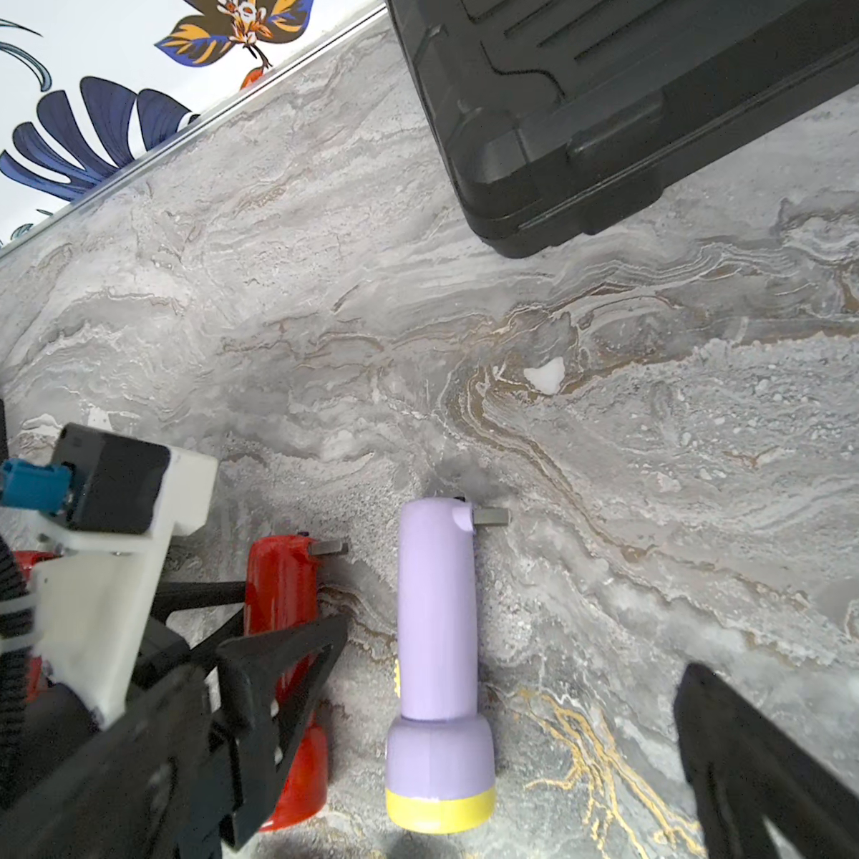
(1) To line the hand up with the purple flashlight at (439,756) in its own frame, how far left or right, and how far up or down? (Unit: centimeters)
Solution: It's 0.3 centimeters to the left and 11.0 centimeters down in the gripper's frame.
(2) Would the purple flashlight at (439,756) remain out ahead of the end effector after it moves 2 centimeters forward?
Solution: Yes.
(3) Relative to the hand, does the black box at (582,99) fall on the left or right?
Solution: For the black box at (582,99), it's right.
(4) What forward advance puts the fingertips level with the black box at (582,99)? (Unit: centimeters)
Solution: The black box at (582,99): 16.8 centimeters.
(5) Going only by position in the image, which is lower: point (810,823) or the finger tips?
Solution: Point (810,823) is lower in the image.
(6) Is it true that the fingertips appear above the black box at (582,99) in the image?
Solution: No.
